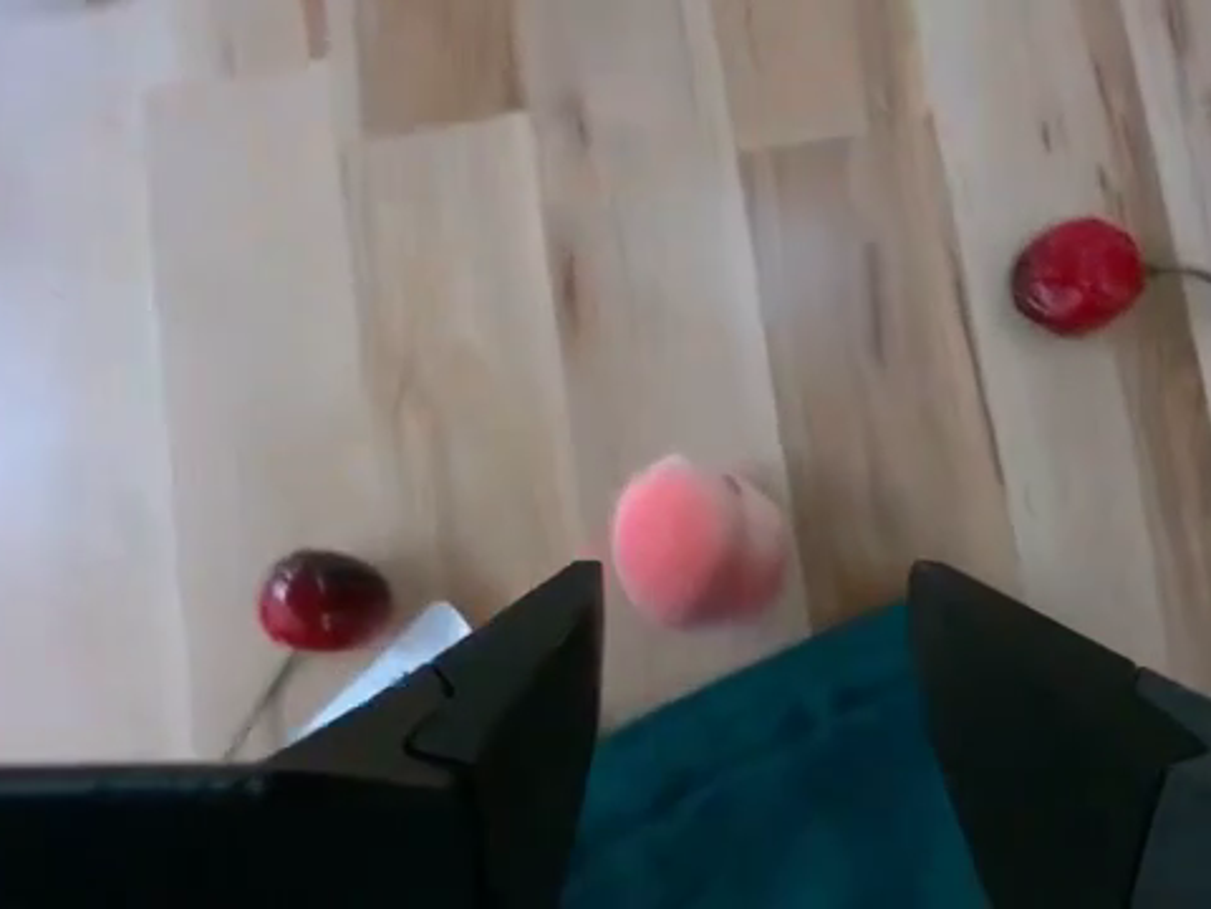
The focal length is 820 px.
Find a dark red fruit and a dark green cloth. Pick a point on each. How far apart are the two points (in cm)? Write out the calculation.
Dark red fruit: pixel (324, 594), depth ≈ 15.8 cm
Dark green cloth: pixel (768, 804), depth ≈ 15.6 cm
Gap in the image plane ≈ 9.5 cm
Depth gap = 15.8 - 15.6 = 0.2 cm
Distance = √(gap in the image plane² + depth gap²) = √(9.5² + 0.2²) = 9.5 cm
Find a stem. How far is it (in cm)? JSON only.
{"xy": [1154, 268], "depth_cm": 17.1}
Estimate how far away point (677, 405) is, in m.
0.175
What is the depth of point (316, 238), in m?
0.184
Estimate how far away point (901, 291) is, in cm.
17.4
